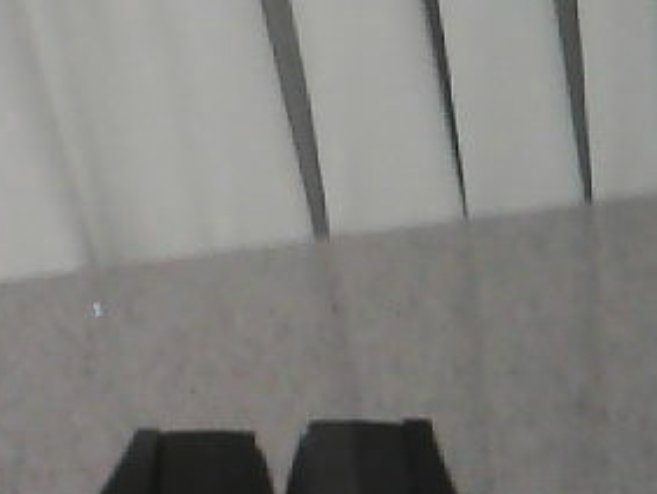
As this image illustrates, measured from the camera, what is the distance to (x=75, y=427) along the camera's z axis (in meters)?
0.622

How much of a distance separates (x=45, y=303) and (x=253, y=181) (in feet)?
0.530

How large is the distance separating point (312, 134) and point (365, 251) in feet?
0.287

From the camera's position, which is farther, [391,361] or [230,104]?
[230,104]

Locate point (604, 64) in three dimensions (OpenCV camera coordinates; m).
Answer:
(0.174, -0.116, 0.737)

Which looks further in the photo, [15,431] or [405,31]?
[405,31]

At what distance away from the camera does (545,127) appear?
756 millimetres

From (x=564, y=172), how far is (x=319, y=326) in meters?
0.209

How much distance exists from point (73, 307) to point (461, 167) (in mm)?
274

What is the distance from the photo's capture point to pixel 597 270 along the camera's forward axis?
0.691m

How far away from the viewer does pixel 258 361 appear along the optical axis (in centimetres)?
65.6

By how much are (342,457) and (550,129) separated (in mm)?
675

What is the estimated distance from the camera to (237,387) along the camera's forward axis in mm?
633

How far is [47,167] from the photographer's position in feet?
2.597

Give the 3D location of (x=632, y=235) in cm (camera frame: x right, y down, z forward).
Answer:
(18.8, -0.7, 72.6)

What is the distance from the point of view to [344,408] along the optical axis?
59.8 centimetres

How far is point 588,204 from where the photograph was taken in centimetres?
77.5

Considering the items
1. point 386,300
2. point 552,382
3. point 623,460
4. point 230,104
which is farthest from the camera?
point 230,104

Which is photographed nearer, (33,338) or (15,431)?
(15,431)

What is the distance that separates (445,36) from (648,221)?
0.174m

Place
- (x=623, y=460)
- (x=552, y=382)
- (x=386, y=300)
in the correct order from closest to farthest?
(x=623, y=460), (x=552, y=382), (x=386, y=300)

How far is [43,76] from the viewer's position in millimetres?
778

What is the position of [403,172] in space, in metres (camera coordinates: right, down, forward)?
(0.050, -0.050, 0.772)
